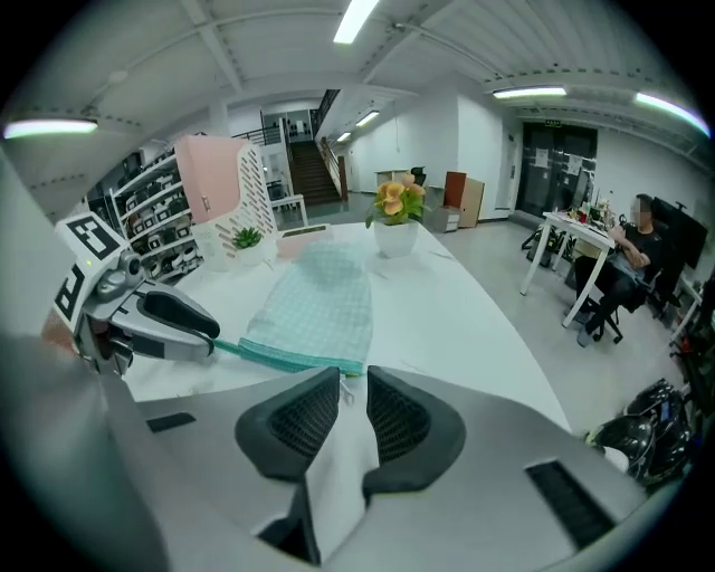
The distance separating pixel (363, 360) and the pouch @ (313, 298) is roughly 0.1 meters.
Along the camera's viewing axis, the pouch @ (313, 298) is 0.2 meters out.
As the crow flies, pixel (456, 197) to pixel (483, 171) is 0.9 meters.
